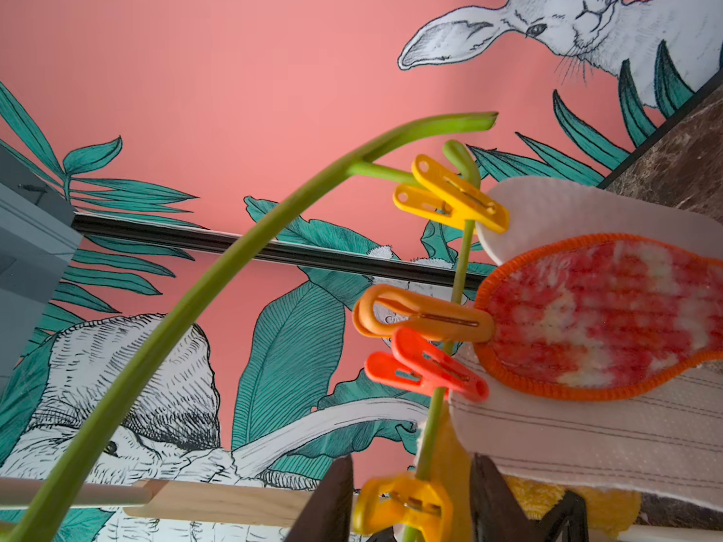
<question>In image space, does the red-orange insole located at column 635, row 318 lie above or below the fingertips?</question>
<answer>above</answer>
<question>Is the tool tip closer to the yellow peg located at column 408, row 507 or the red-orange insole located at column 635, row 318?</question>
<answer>yellow peg</answer>
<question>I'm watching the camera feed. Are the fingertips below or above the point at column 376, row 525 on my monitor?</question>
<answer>above</answer>
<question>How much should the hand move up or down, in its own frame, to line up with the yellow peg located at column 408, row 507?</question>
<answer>down: 1.0 inches</answer>
